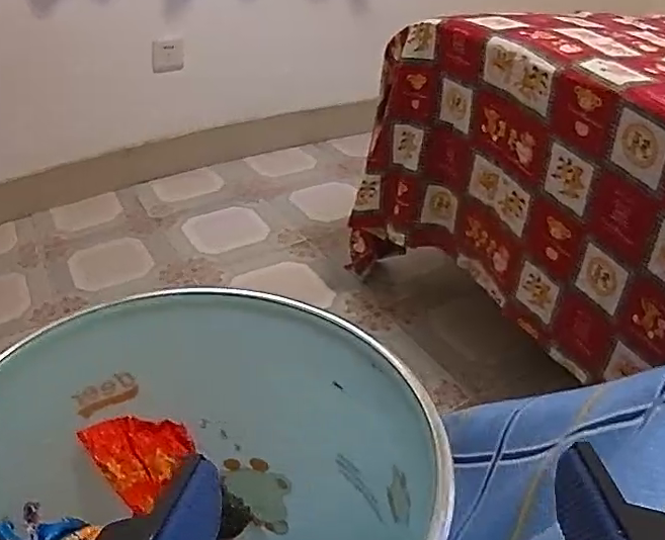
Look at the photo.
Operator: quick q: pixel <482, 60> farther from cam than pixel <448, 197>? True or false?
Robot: False.
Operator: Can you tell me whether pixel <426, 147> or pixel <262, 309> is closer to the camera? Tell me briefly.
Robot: Pixel <262, 309> sits closer.
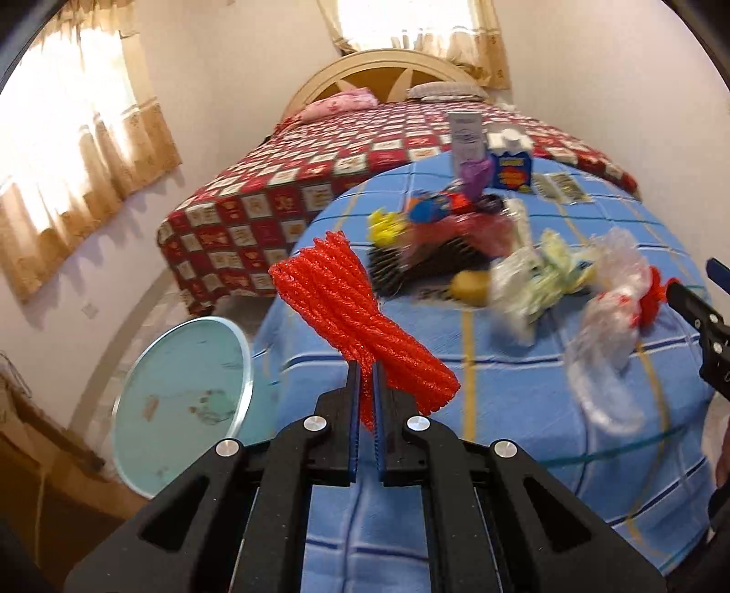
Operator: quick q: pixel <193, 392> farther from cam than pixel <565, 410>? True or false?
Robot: True.
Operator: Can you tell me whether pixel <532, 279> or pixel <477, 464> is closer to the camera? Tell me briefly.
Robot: Pixel <477, 464> sits closer.
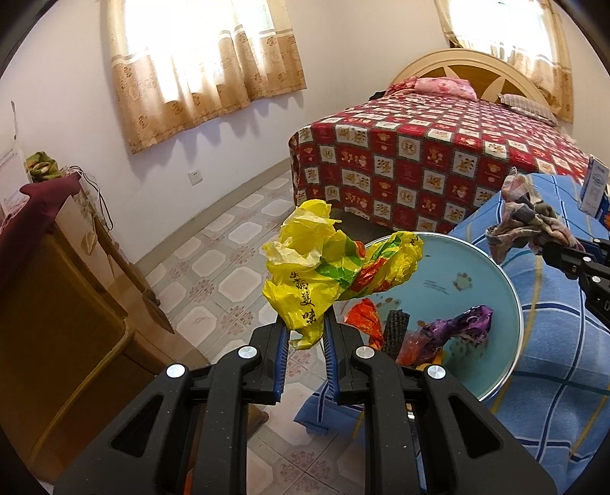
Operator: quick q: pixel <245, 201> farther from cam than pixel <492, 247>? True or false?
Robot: True.
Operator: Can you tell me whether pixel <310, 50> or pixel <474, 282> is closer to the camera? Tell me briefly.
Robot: Pixel <474, 282> sits closer.
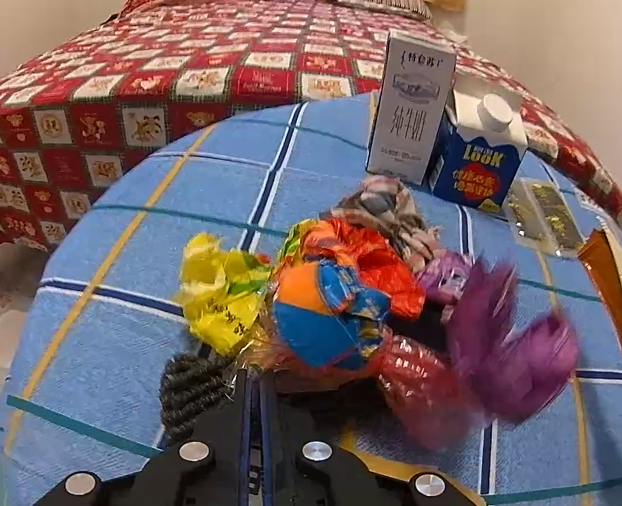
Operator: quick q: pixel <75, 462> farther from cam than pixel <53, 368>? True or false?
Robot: False.
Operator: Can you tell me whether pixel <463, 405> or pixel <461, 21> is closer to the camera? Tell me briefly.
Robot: Pixel <463, 405> sits closer.
